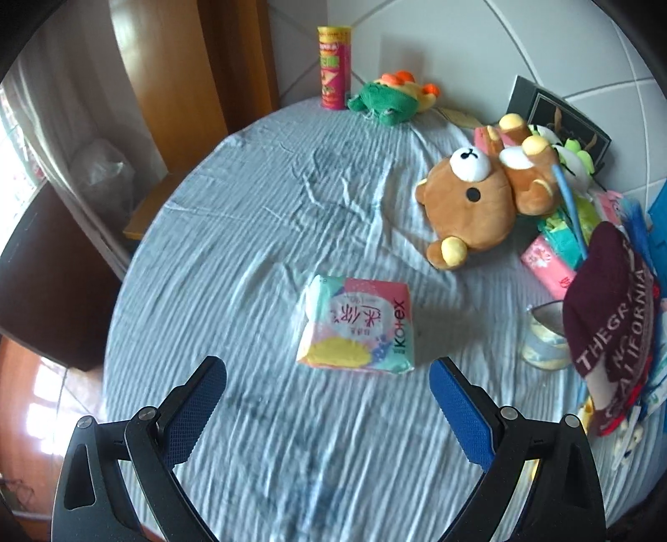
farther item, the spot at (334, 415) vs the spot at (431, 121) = spot at (431, 121)
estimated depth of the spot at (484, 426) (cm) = 6.1
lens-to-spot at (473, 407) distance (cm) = 7.0
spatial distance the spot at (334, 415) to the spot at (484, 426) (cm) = 15.6
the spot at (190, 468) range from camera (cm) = 16.6
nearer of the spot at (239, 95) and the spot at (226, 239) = spot at (226, 239)
